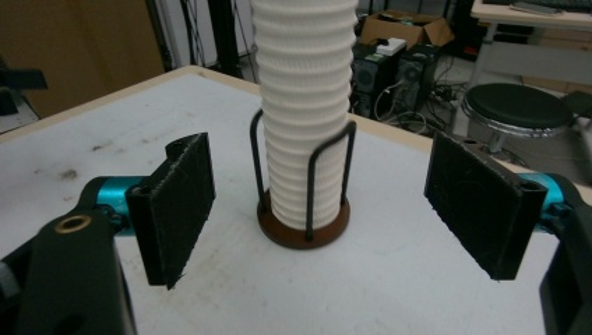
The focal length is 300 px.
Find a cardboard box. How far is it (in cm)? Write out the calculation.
Position in the image: (418, 28)
Edges: (365, 25), (452, 34)
Size in pixels = sqrt((452 - 365)^2 + (34 - 25)^2) = 87 px
True size: about 69.7 cm
Depth = focal length * true size / size in pixels = 300 * 69.7 / 87 = 240.3 cm
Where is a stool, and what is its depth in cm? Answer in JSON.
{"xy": [518, 110], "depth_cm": 96.3}
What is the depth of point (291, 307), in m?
0.269
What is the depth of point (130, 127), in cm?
52.0
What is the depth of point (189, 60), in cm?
203.7
